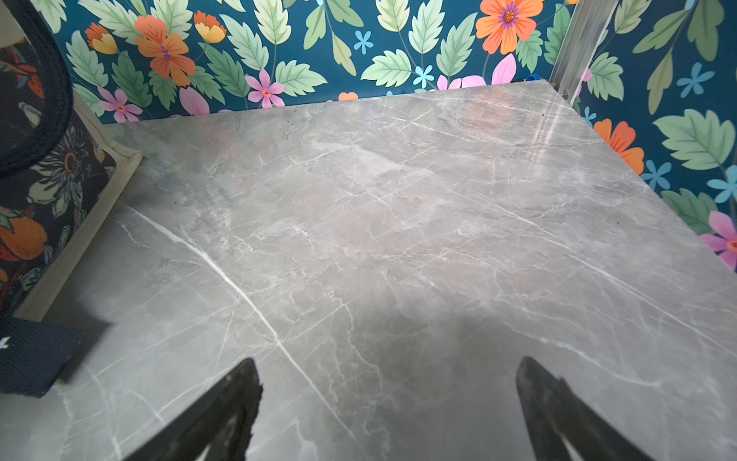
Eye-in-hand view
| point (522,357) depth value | 0.165 m |
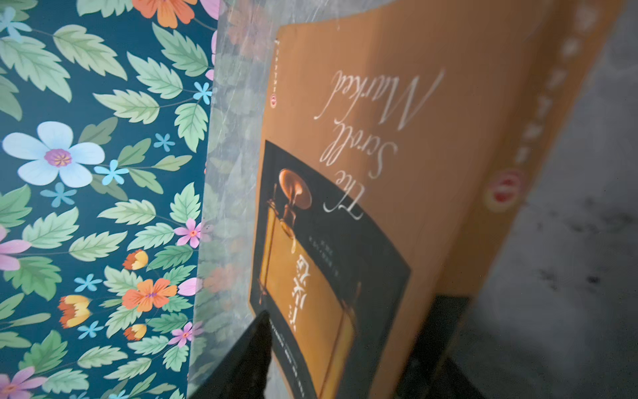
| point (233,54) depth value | 0.297 m |
